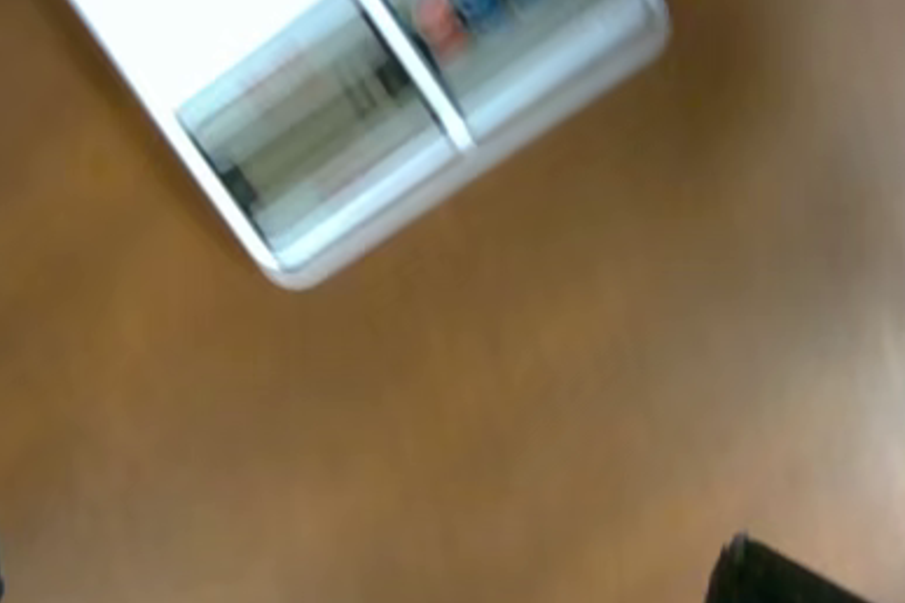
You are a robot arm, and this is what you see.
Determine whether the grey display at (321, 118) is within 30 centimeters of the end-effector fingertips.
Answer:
Yes.
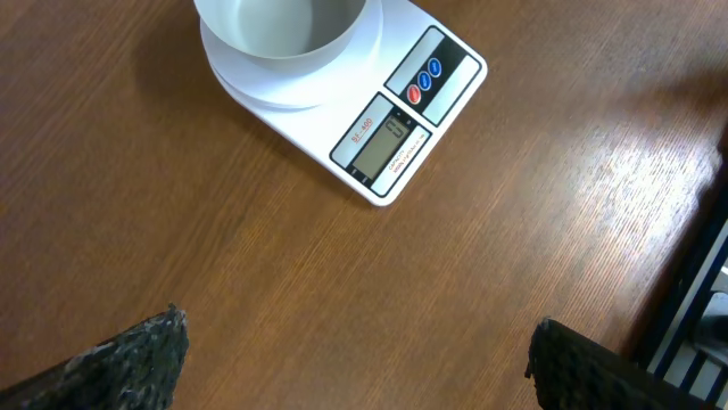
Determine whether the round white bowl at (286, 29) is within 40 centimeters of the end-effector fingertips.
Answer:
Yes.
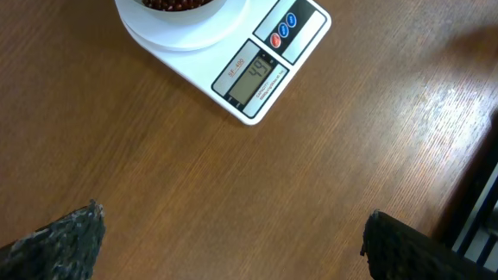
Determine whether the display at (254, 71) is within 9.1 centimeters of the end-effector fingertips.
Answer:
No.
